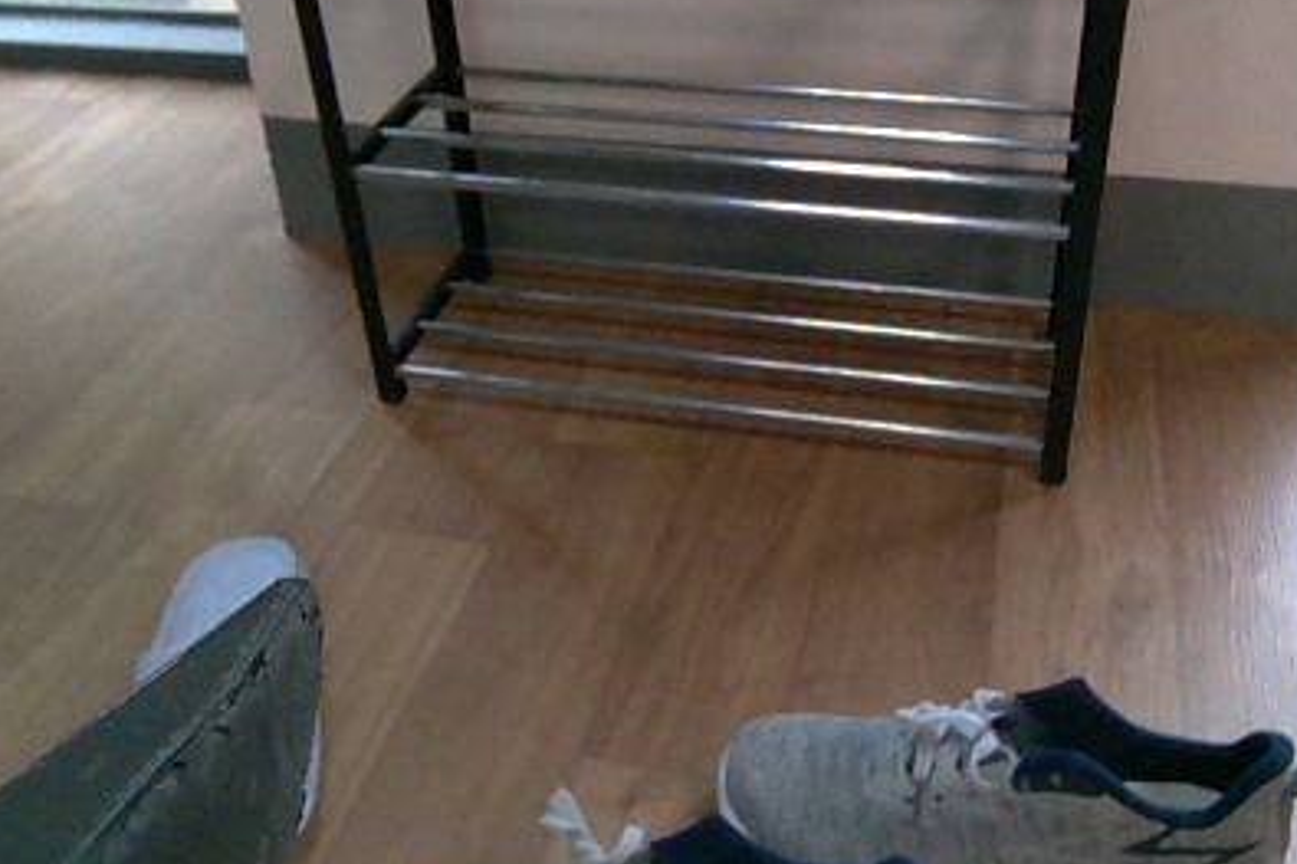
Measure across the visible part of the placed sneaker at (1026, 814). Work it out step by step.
Real size ≈ 25.5 cm
Edge pixels: (724, 764), (1281, 857)
Size in the image = √((1281 - 724)² + (857 - 764)²) = 565 px
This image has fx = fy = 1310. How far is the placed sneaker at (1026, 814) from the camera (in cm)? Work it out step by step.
Depth = focal length × real size / size in the image = 1310 × 25.5 / 565 = 59.1 cm
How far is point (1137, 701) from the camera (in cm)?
73.6
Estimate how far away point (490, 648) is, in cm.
78.2
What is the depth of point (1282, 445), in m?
0.924
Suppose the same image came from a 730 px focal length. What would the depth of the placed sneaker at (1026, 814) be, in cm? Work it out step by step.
Depth = focal length × real size / size in the image = 730 × 25.5 / 565 = 32.9 cm
